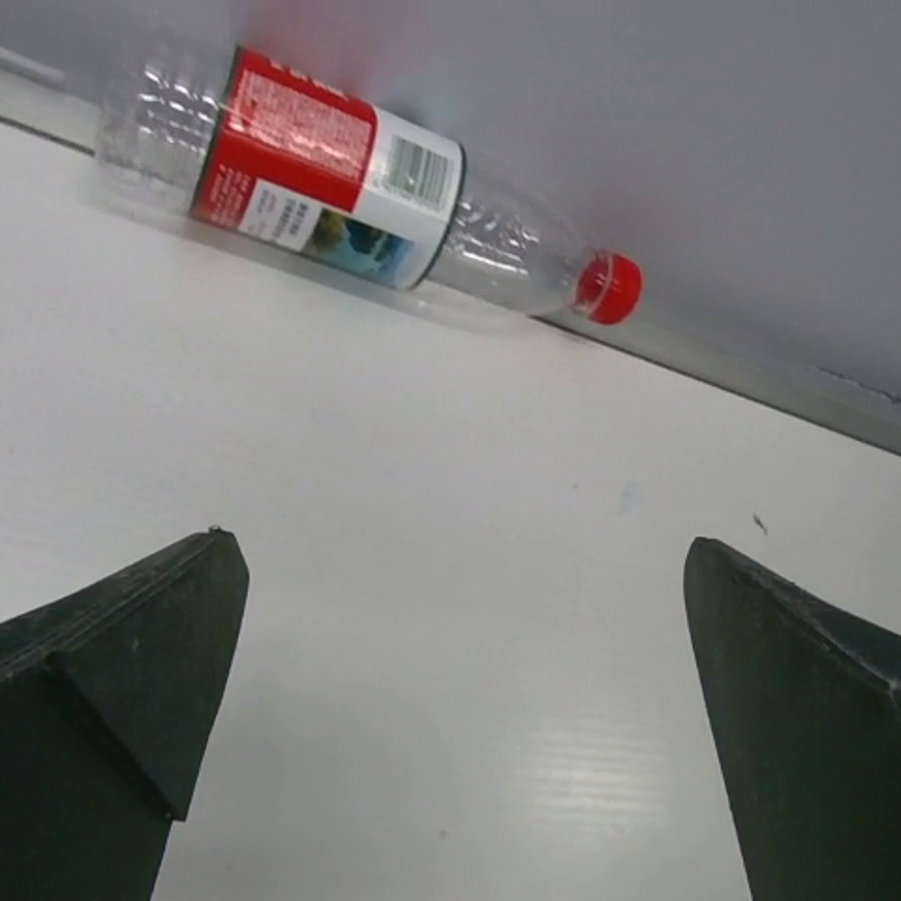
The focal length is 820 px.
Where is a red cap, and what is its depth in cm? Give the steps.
Location: (610, 280)
Edge pixels: (593, 320), (624, 258)
Span in the image = sqrt((624 - 593)**2 + (320 - 258)**2) = 69 px
Actual span ~ 3.1 cm
Depth = focal length * actual span / span in the image = 820 * 3.1 / 69 = 36.8 cm
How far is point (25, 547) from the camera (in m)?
0.261
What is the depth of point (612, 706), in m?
0.347
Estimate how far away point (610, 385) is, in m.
0.403
